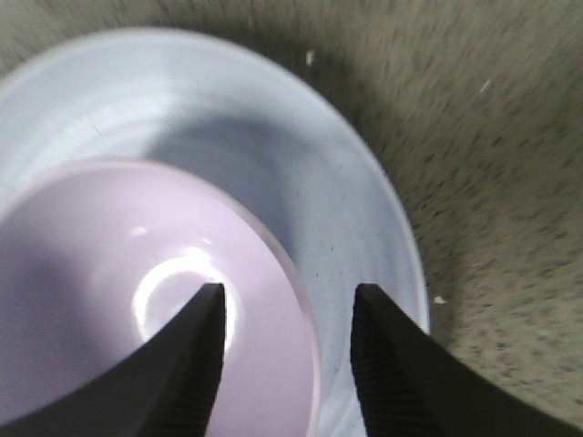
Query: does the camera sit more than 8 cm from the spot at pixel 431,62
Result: yes
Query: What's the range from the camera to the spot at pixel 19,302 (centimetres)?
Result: around 17.4 cm
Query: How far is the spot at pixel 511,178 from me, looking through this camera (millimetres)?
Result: around 176 mm
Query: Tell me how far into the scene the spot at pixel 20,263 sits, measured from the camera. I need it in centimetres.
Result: around 17.1 cm
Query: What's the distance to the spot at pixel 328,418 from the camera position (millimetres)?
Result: around 174 mm
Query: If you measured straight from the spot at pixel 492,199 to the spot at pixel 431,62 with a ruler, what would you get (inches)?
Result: around 2.3 in
